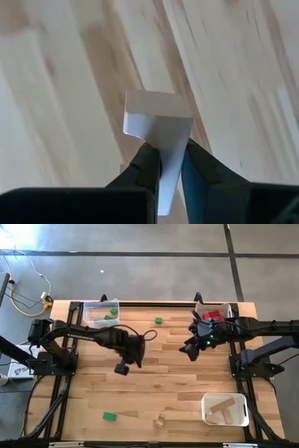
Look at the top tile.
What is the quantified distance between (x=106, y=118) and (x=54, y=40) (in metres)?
0.094

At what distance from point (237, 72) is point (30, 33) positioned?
21.2cm

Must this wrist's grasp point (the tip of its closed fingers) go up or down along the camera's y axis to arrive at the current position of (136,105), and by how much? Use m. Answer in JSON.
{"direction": "up", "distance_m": 0.023}

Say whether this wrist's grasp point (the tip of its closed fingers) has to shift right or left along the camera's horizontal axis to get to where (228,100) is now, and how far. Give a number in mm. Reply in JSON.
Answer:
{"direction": "right", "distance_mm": 67}

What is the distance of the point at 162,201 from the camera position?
0.103 metres

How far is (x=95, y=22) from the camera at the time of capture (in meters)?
0.202

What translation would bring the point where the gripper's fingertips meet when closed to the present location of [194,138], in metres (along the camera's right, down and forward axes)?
(0.035, 0.007, 0.094)

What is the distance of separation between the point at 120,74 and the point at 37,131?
0.106m

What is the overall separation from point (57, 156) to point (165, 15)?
0.595ft

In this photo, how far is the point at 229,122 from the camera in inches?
7.93

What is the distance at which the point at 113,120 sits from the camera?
0.675 ft

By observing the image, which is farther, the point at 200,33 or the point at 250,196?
the point at 200,33

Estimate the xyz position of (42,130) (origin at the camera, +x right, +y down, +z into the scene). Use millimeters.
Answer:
(-111, 19, 209)

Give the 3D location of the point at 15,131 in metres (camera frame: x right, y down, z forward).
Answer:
(-0.140, 0.021, 0.210)

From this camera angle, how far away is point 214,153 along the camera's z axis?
0.204 meters

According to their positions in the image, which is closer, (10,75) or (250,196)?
(250,196)

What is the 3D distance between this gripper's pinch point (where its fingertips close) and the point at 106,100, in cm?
11.5

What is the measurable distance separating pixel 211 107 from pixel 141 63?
0.082 m

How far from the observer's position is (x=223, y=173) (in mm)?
68

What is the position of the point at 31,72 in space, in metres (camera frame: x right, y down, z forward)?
(-0.121, -0.040, 0.207)

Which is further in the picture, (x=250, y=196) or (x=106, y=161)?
(x=106, y=161)

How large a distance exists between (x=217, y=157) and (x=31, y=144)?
19.3 cm

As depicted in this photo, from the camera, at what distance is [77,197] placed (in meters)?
0.035

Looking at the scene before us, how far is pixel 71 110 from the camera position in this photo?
0.679ft

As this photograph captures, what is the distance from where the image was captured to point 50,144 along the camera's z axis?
0.688 feet
